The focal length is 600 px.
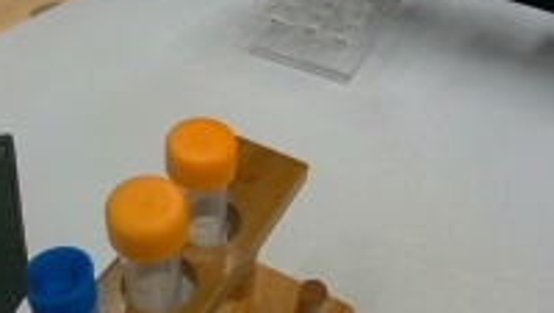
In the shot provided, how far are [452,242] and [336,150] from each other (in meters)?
0.090

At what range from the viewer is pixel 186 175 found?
0.170m

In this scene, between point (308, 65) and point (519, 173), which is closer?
point (519, 173)

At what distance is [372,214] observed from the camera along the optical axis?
1.103 feet

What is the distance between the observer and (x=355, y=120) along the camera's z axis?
1.309ft

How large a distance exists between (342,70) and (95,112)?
0.175 metres

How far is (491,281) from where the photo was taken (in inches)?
12.20

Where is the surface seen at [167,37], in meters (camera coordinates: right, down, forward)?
(-0.084, -0.091, 0.454)

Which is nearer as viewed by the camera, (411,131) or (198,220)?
(198,220)

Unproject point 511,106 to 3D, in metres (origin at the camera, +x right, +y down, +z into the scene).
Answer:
(0.166, -0.036, 0.431)

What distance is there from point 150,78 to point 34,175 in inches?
4.48

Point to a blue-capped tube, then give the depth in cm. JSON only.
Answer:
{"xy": [62, 292], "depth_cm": 13.5}

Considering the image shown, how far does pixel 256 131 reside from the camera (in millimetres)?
380

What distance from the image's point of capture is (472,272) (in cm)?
31.2

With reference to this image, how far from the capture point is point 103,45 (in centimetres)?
43.6

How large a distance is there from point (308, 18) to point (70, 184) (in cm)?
20.9

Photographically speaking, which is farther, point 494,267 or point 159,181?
point 494,267

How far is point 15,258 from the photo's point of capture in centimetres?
8.2
